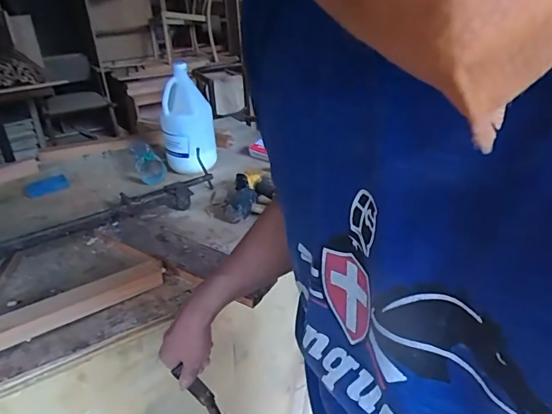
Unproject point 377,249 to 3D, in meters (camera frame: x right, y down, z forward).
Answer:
(0.049, 0.020, 0.206)

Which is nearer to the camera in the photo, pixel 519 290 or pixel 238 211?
pixel 519 290

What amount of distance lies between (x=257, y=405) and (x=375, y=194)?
3.395ft

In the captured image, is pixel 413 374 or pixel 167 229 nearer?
pixel 413 374

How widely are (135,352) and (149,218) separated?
0.360 meters

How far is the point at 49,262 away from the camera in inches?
35.17

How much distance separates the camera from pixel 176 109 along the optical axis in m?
1.186

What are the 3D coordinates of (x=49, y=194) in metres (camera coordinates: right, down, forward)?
(-0.604, -0.032, 1.142)

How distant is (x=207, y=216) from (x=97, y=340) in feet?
1.383

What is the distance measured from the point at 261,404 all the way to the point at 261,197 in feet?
1.737

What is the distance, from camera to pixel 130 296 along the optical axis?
2.595 feet

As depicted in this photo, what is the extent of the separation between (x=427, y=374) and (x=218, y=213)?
899mm

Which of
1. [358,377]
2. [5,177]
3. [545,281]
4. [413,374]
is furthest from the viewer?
[5,177]

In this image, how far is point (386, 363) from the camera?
0.207 metres

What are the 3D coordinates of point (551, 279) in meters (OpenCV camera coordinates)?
(0.087, 0.023, 0.136)

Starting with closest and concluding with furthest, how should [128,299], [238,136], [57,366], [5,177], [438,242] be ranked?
[438,242], [57,366], [128,299], [5,177], [238,136]

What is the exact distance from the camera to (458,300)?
0.589ft

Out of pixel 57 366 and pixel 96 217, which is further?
pixel 96 217

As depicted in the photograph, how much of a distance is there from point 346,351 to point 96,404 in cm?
70.6

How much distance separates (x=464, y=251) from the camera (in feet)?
0.537

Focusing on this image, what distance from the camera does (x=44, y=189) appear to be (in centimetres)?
116.2

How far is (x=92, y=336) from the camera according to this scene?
708 mm

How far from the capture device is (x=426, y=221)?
178 millimetres
